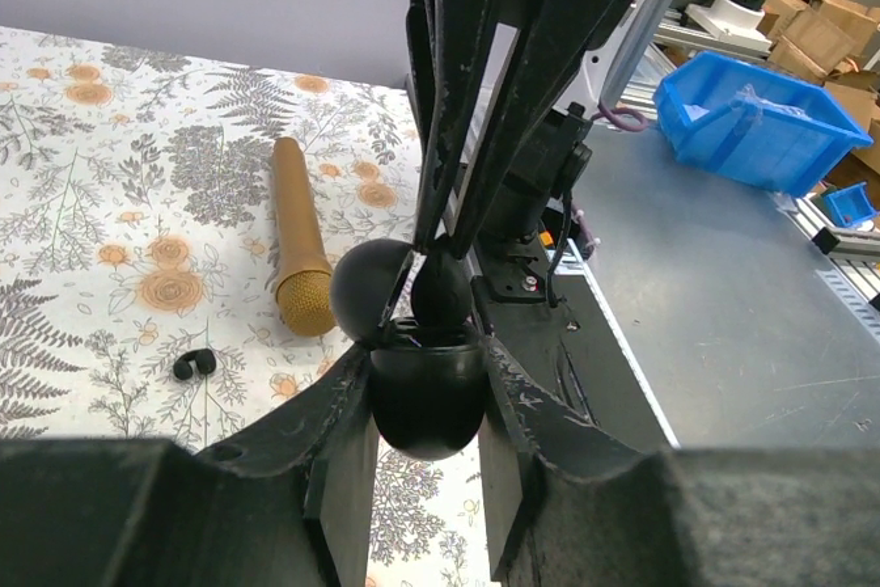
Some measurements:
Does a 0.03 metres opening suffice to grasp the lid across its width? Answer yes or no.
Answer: yes
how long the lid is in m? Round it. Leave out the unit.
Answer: 0.02
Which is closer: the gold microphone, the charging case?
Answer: charging case
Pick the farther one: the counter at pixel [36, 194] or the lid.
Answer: counter
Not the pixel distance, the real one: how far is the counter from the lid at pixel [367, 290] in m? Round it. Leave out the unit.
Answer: 0.46
